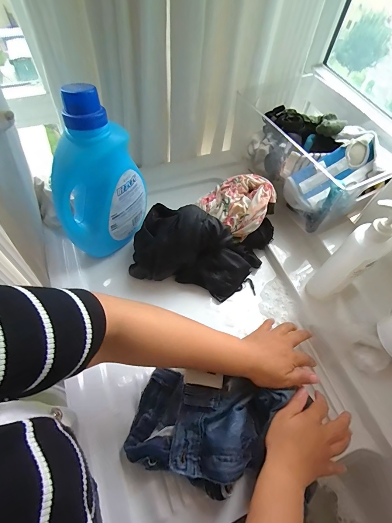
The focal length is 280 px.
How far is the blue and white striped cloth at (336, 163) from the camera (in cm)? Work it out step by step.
Edges: (292, 208), (375, 136)
Physical size: about 22.2 cm
Apparent size = sqrt((375 - 292)^2 + (208 - 136)^2) = 110 px
Depth = focal length * physical size / apparent size = 280 * 22.2 / 110 = 56.5 cm
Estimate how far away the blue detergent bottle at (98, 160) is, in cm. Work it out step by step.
Edges: (64, 85), (119, 250)
Physical size: about 30.5 cm
Apparent size = sqrt((119 - 64)^2 + (250 - 85)^2) = 174 px
Depth = focal length * physical size / apparent size = 280 * 30.5 / 174 = 49.1 cm
